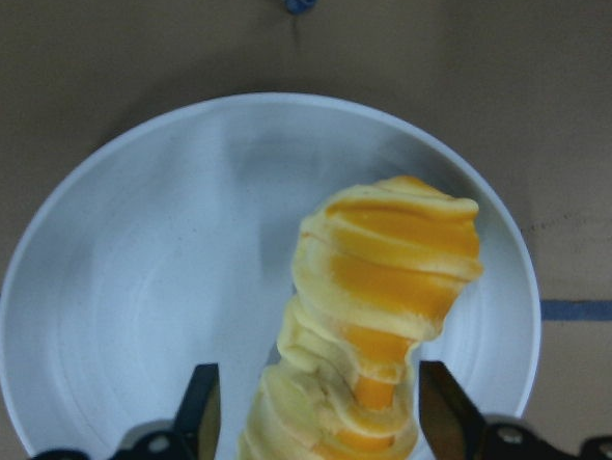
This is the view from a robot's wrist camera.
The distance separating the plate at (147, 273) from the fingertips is 7.9 cm.
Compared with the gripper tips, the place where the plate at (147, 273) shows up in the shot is higher.
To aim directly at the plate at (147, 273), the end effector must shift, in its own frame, up.
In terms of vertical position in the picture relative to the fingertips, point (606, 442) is further down.
